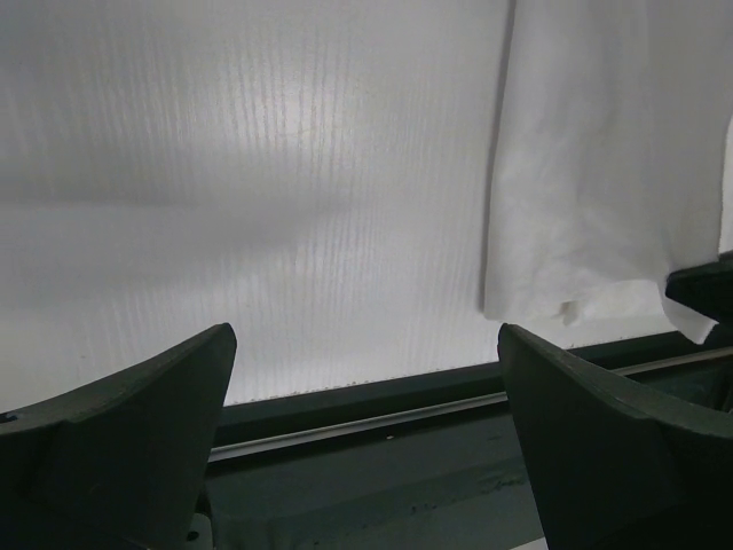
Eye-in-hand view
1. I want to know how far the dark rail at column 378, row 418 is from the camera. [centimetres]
~24.9 cm
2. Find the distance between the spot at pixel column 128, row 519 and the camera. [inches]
~3.4 in
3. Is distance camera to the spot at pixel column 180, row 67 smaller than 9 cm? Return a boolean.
False
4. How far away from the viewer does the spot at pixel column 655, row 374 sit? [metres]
~0.333 m
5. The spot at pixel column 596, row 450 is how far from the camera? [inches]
~3.4 in
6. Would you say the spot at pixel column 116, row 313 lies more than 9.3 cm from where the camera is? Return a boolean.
True
